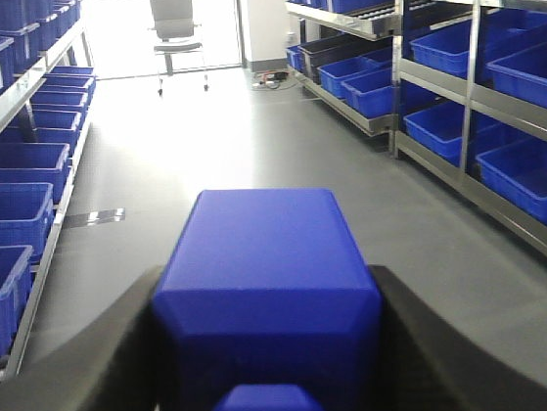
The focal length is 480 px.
<question>Between the surface at (97, 148) and the surface at (376, 232), which is at greater depth?
A) the surface at (97, 148)
B) the surface at (376, 232)</question>
<answer>A)</answer>
<question>Give an estimate of the distance between the surface at (234, 148) and the surface at (408, 188).
A) 5.42 meters
B) 0.57 meters
C) 2.55 meters
D) 1.20 meters</question>
<answer>D)</answer>
<question>What's farther from the viewpoint: the surface at (200, 293) or the surface at (234, 148)?
A) the surface at (200, 293)
B) the surface at (234, 148)</question>
<answer>B)</answer>
<question>What's the depth of the surface at (467, 141) in this frame?
A) 1.04 meters
B) 2.09 meters</question>
<answer>B)</answer>
<question>Let me know the depth of the surface at (408, 188).
A) 2.43 meters
B) 4.85 meters
C) 0.61 meters
D) 1.22 meters</question>
<answer>A)</answer>
<question>Is the surface at (409, 64) less than 5 meters from the camera?
A) No
B) Yes</question>
<answer>B)</answer>
<question>How long would a straight line from the surface at (200, 293) to the surface at (376, 232) be?
A) 1.17 meters
B) 2.06 meters</question>
<answer>B)</answer>
